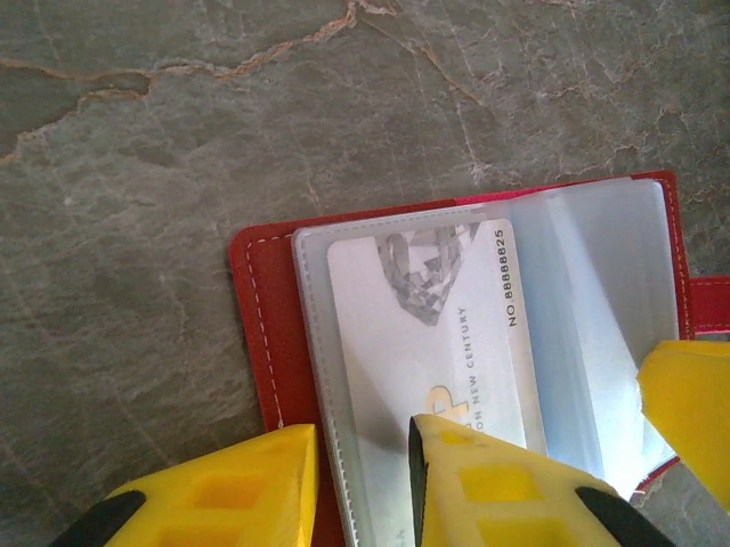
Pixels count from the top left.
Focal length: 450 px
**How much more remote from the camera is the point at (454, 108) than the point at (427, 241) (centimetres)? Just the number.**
2.1

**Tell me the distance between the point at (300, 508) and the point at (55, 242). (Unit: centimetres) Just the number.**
6.2

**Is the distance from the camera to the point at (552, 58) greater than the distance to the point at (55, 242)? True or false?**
true

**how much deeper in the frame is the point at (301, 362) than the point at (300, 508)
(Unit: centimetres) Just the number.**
2.0

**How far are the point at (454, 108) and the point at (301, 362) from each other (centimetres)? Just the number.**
8.0

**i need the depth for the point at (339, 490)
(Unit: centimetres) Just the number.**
9.2

